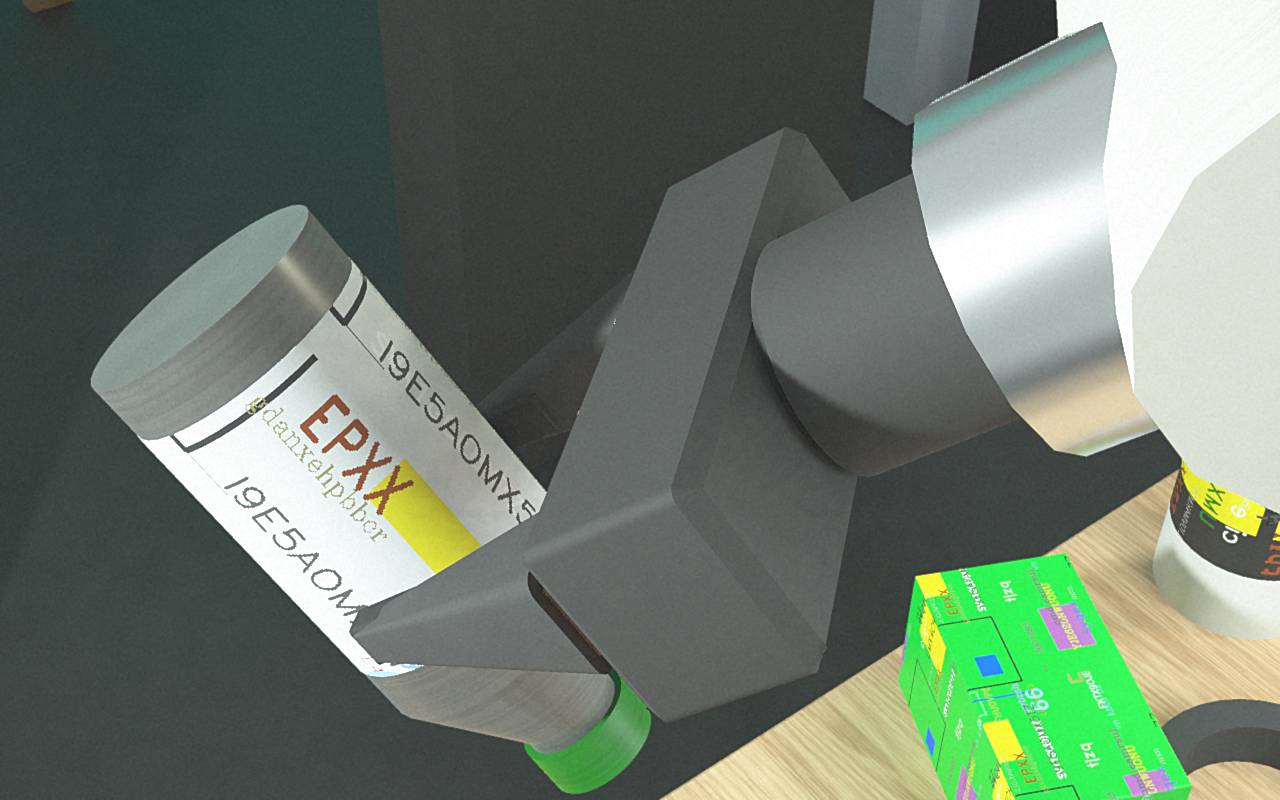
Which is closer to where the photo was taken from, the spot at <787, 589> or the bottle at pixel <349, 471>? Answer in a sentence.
Pretty sure it's the spot at <787, 589>.

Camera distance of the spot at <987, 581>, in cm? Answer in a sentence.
It's roughly 76.3 centimeters from the lens.

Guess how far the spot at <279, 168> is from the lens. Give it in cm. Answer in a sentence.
The camera is 270.9 centimeters from the spot at <279, 168>.

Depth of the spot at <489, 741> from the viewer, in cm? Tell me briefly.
191.7 centimeters, roughly.

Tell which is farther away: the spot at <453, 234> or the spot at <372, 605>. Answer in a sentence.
It's the spot at <453, 234>.

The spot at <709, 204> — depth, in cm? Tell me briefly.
About 40.6 centimeters from the camera.

